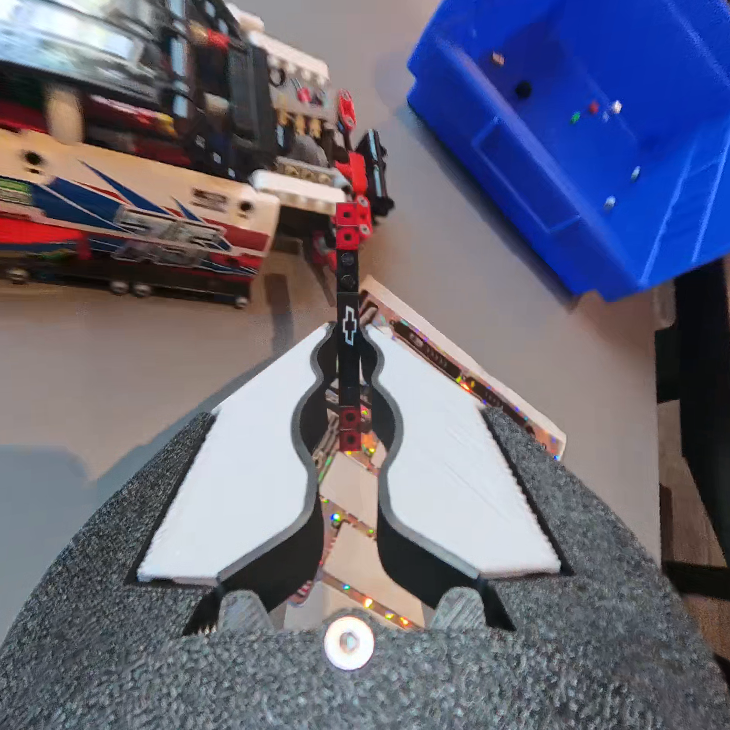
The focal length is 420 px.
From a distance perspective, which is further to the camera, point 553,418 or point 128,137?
point 553,418

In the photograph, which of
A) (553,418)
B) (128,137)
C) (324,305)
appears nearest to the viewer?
(128,137)

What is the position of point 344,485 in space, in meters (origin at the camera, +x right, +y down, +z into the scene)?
(-0.010, 0.055, 0.191)

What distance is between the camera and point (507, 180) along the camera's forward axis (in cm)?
27.5

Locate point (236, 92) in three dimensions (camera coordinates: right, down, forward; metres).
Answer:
(-0.050, -0.104, 0.162)

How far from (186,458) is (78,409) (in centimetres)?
9.8

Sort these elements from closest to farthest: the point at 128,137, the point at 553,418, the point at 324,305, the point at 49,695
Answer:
1. the point at 49,695
2. the point at 128,137
3. the point at 324,305
4. the point at 553,418

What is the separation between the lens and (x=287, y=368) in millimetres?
110

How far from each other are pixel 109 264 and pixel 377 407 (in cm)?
12.6

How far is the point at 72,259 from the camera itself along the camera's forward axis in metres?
0.154

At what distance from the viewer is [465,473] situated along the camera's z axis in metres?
0.081

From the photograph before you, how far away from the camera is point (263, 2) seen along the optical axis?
0.843 ft

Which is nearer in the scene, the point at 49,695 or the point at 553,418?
the point at 49,695

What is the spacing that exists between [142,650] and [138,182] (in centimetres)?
13.8

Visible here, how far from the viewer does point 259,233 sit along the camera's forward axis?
164 millimetres

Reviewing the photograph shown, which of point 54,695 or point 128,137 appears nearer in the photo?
point 54,695

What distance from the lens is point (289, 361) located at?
4.43 inches

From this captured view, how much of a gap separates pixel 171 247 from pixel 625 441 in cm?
30.8

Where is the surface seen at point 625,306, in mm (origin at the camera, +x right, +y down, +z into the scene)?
(212, -47, 354)

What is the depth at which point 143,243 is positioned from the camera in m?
0.156

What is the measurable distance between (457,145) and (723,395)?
0.264 meters

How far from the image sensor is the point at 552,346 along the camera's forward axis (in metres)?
0.293
